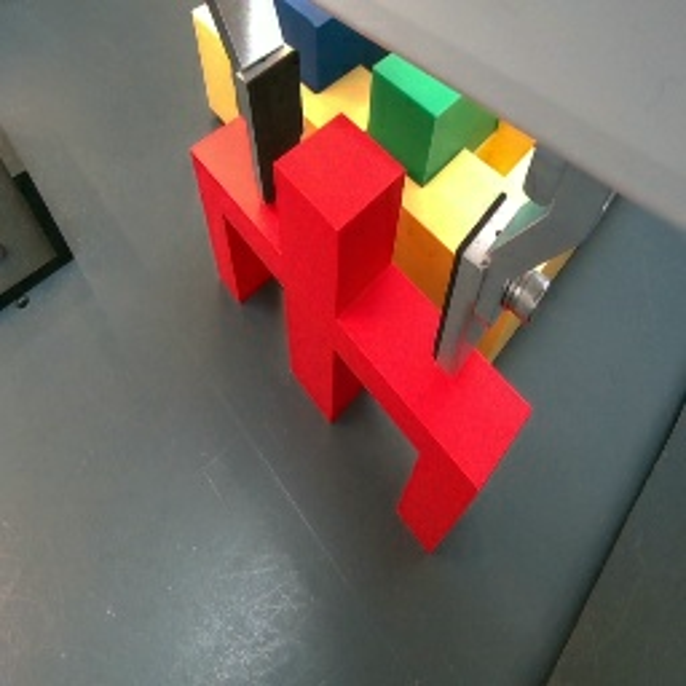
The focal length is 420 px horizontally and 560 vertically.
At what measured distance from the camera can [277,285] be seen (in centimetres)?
23.7

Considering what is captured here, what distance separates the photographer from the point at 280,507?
7.35 inches

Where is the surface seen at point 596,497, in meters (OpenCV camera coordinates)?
(0.121, 0.054, 0.193)

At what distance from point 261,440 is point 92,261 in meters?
0.133

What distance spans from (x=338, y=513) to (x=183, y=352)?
102 millimetres

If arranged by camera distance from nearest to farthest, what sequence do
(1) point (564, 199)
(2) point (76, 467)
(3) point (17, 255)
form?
1. (1) point (564, 199)
2. (2) point (76, 467)
3. (3) point (17, 255)

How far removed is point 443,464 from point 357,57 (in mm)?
178

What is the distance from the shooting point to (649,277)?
0.814 feet

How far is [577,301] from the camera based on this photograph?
9.40 inches

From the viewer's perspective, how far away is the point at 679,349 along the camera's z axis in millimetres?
227

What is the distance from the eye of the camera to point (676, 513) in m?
0.169

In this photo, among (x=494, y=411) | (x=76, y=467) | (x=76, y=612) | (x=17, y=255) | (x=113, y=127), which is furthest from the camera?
(x=113, y=127)

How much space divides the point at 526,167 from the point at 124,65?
0.297 metres

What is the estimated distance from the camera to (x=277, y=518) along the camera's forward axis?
0.185 metres

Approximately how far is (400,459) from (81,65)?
1.066 feet

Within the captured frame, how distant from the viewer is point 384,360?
0.464 feet

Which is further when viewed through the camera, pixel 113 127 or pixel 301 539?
pixel 113 127

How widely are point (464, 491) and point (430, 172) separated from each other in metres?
0.112

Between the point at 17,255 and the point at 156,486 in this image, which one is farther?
the point at 17,255

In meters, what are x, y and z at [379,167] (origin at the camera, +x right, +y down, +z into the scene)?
(0.014, -0.041, 0.132)

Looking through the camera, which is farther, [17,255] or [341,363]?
[17,255]

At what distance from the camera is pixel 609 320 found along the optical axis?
0.768 ft

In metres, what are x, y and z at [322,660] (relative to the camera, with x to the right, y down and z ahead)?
(-0.005, 0.094, 0.163)
